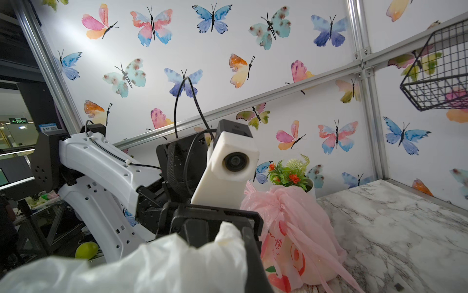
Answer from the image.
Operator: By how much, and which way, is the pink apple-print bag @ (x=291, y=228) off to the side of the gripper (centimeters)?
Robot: Just about 10.9 centimeters right.
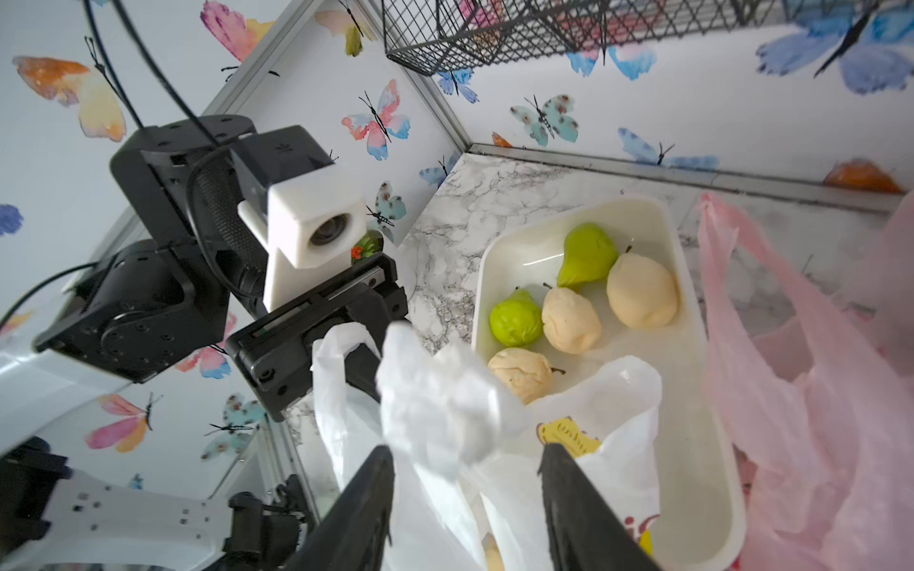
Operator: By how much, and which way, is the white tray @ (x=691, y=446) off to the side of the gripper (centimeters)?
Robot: Just about 22.6 centimeters right.
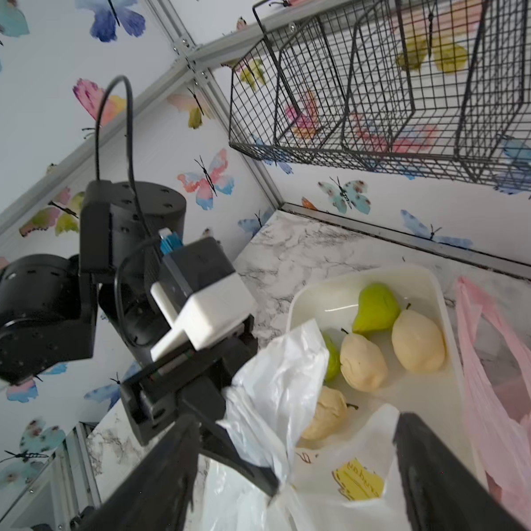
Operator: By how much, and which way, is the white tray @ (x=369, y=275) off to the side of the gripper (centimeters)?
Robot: Just about 13.1 centimeters right.
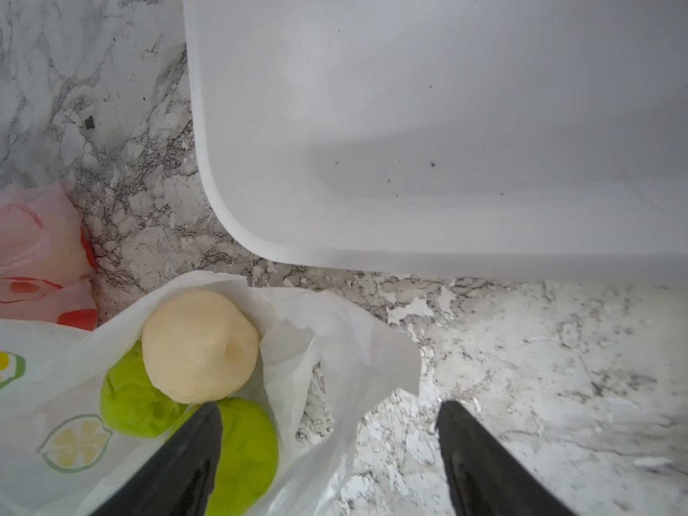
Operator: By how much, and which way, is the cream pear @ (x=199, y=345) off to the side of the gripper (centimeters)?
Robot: Just about 7.1 centimeters left.
